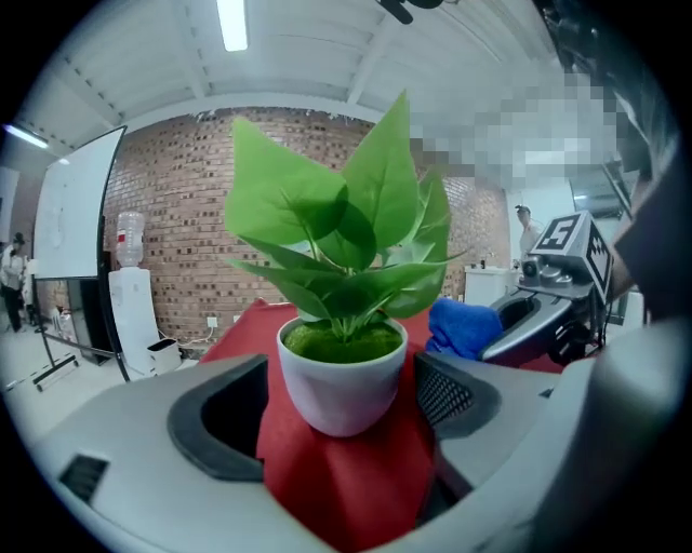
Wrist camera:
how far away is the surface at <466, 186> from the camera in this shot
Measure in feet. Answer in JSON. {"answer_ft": 7.6}
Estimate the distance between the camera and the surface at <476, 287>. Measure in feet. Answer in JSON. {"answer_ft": 7.1}
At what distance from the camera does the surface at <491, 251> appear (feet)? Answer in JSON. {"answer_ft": 8.5}
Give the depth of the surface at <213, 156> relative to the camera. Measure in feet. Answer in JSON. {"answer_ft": 3.9}
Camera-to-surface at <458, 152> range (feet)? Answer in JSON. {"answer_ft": 7.4}
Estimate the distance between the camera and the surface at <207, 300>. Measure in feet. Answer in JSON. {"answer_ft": 4.2}
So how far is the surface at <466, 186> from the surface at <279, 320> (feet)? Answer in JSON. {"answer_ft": 11.1}
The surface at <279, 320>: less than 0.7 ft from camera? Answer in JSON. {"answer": false}
